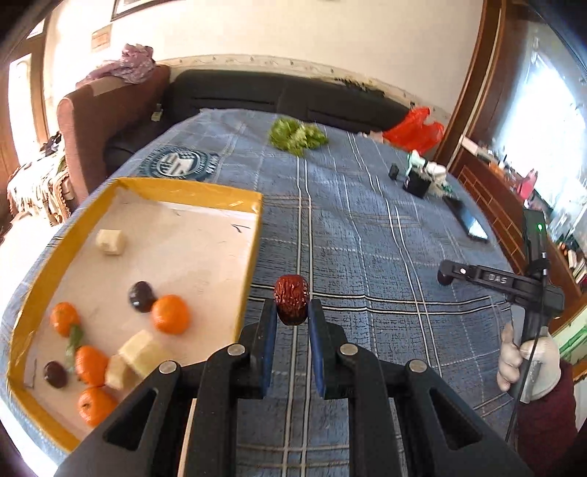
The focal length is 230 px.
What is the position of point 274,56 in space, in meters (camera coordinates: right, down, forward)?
(-0.127, -1.351, 1.179)

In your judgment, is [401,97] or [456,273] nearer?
[456,273]

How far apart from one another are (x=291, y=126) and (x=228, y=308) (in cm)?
47.2

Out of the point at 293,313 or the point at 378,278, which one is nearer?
the point at 293,313

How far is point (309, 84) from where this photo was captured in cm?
119.0

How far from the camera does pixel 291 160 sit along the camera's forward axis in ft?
1.349

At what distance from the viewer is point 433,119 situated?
1.388m

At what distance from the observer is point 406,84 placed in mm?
1234

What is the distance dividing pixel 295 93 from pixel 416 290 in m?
1.423

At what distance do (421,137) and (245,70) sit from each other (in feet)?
4.178

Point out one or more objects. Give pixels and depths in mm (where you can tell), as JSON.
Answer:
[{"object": "wrinkled red date", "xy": [292, 299], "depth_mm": 121}, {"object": "yellow tray", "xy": [253, 253]}]

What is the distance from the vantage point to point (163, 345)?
160 mm

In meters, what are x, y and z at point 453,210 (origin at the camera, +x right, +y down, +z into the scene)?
(0.380, -0.085, 0.431)

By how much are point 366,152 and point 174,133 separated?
1.628 ft

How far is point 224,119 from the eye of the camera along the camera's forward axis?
526mm

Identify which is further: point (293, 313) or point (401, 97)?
point (401, 97)

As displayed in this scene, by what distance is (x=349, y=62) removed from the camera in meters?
1.180

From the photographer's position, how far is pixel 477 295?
270 mm
